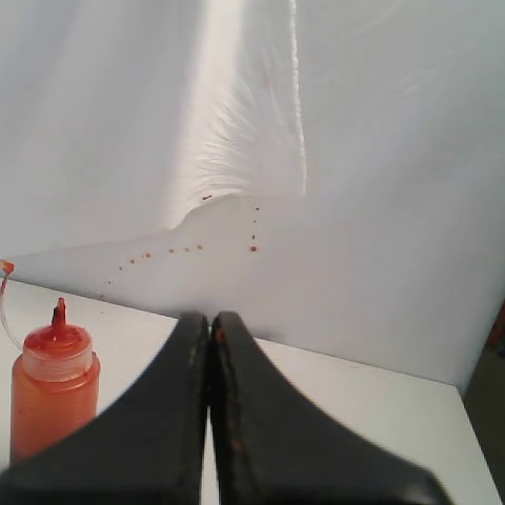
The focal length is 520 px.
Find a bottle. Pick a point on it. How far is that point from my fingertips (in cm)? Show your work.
Where the fingertips would meet: at (207, 376), depth ≈ 12.0 cm
Bottle: at (58, 367), depth ≈ 41.0 cm
Ahead = object depth − fingertip depth = 41.0 − 12.0 = 29.0 cm
Right of the fingertips ≈ -11.4 cm
Down from the fingertips ≈ 7.4 cm
Distance = √(ahead² + right² + down²) = √(29.0² + (-11.4)² + 7.4²) = 32.0 cm
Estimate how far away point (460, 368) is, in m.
0.785
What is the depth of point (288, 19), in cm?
66.6
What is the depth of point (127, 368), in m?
0.703
